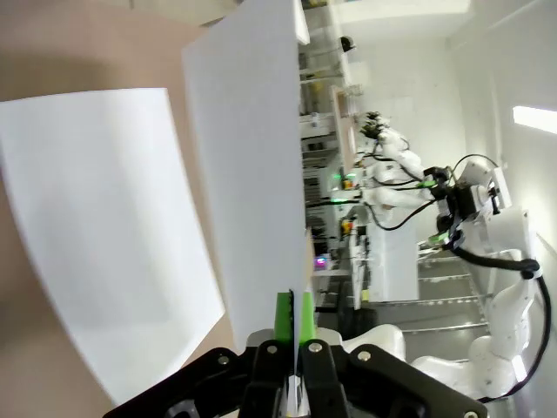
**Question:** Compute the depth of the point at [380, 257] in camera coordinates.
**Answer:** 7.3 ft

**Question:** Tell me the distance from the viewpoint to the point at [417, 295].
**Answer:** 6.3 ft

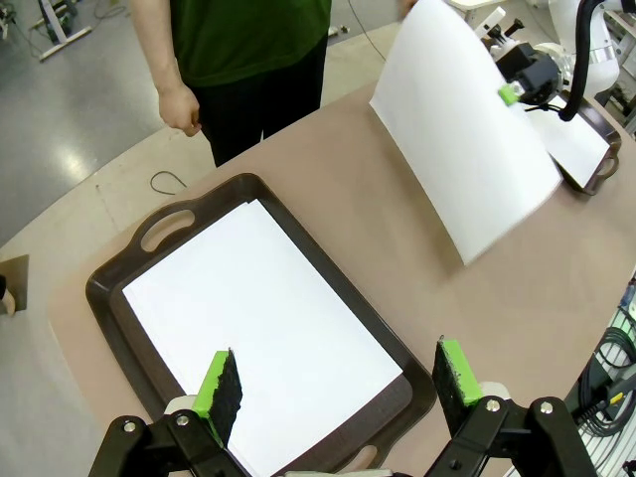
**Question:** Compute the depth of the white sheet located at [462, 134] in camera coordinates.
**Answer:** 1.2 ft

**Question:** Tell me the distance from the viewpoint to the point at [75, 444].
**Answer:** 3.4 ft

